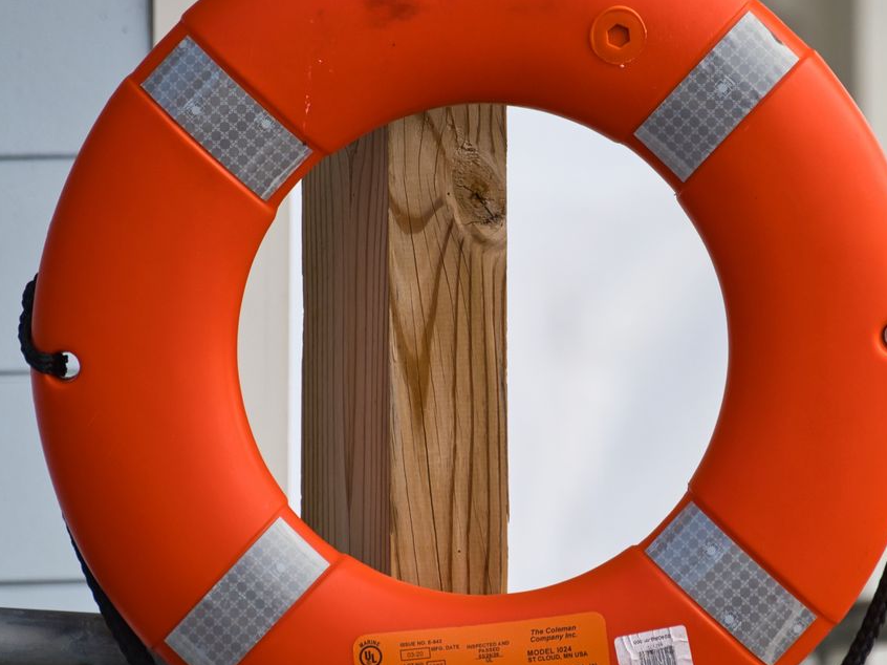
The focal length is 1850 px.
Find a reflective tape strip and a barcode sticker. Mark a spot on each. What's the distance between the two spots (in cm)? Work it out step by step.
Reflective tape strip: pixel (730, 584), depth ≈ 128.2 cm
Barcode sticker: pixel (654, 659), depth ≈ 126.9 cm
Difference across the image ≈ 7.2 cm
Depth difference = 128.2 - 126.9 = 1.3 cm
Total distance = √(difference across the image² + depth difference²) = √(7.2² + 1.3²) = 7.3 cm
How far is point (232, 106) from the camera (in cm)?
126.1
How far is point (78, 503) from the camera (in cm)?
125.1
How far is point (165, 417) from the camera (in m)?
1.25
